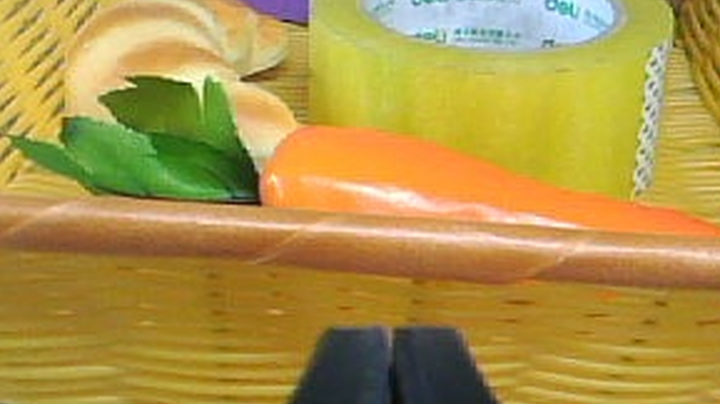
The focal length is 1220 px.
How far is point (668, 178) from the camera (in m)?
0.376
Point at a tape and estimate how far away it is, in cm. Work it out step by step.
Location: (494, 71)
Edges: (308, 41), (664, 89)
Apparent size = √((664 − 308)² + (89 − 41)²) = 359 px
Real size ≈ 10.2 cm
Distance = focal length × real size ÷ apparent size = 1220 × 10.2 ÷ 359 = 34.7 cm
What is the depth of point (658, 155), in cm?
38.9
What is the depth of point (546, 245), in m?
0.208
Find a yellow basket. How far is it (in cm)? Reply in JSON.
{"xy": [203, 342], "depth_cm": 23.5}
